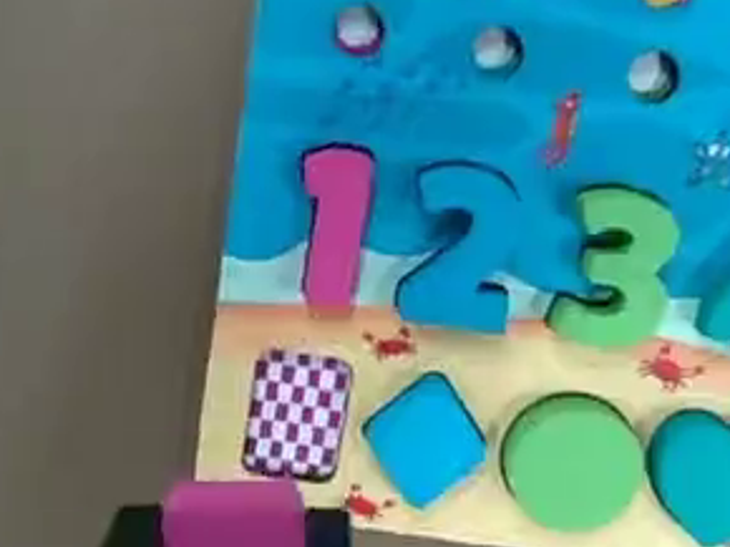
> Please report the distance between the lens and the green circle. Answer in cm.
24 cm or so.
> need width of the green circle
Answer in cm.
Somewhere near 3 cm.
